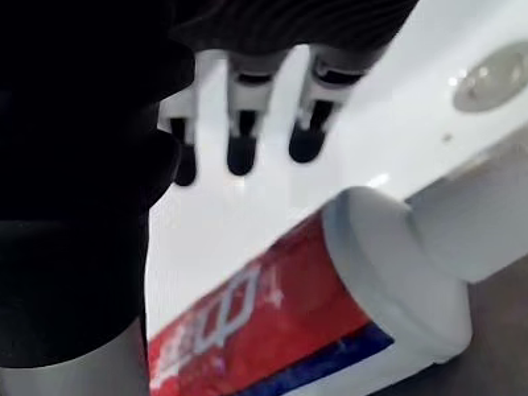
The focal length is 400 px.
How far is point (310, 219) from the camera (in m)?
0.12
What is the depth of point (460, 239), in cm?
11.0
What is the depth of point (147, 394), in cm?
8.7
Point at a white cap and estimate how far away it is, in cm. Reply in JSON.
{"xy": [479, 221], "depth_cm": 10.9}
